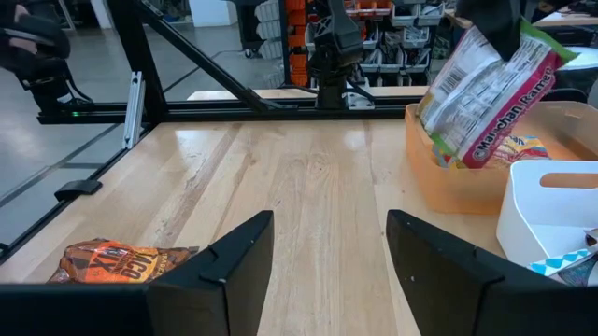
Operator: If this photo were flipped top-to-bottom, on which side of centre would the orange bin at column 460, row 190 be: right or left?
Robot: right
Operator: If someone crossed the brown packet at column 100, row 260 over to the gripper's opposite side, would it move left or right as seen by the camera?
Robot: right
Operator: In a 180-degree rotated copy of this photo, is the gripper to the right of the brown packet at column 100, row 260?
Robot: no
